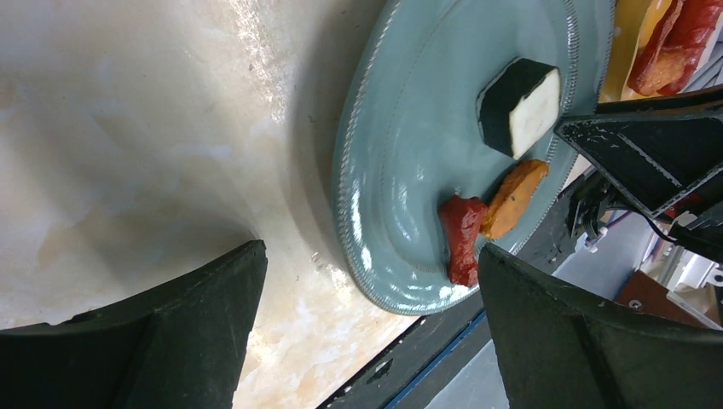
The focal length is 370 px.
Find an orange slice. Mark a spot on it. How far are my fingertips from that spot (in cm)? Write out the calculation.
Where the fingertips would meet: pixel (367, 252), depth ≈ 14.9 cm
Orange slice: pixel (514, 198), depth ≈ 23.2 cm
Ahead = object depth − fingertip depth = 23.2 − 14.9 = 8.3 cm
Right of the fingertips ≈ 9.3 cm
Down from the fingertips ≈ -2.3 cm
Total distance = √(ahead² + right² + down²) = √(8.3² + 9.3² + (-2.3)²) = 12.7 cm
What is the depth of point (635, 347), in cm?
6.1
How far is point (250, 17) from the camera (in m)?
0.114
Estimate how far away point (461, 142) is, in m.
0.200
